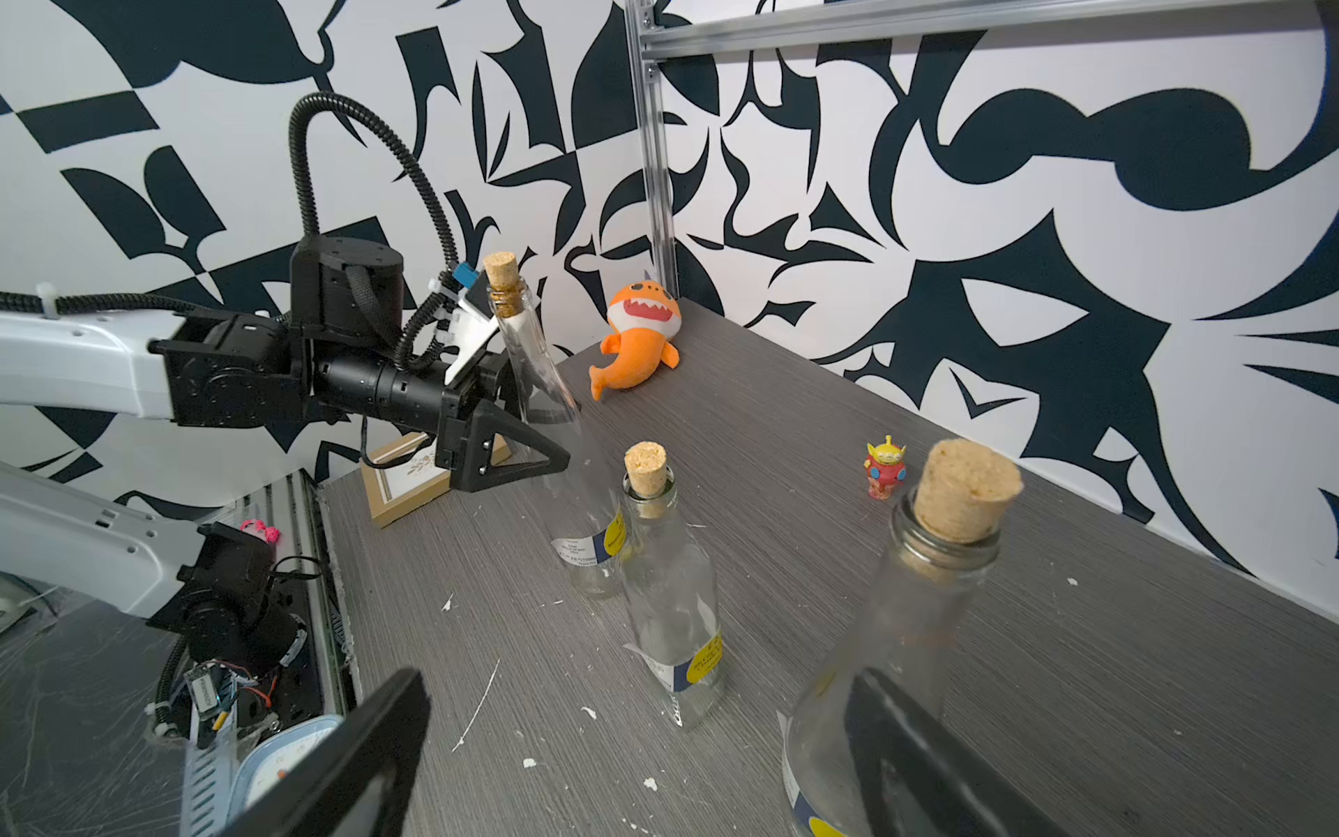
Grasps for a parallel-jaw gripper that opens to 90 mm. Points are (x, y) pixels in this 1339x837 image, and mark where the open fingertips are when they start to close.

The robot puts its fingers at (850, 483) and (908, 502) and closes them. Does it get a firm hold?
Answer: No

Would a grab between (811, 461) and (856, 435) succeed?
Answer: No

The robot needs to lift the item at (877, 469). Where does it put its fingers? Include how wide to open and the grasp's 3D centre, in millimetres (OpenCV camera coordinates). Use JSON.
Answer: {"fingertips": [[856, 462], [913, 476]], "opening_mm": 55, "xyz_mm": [254, 48, 498]}

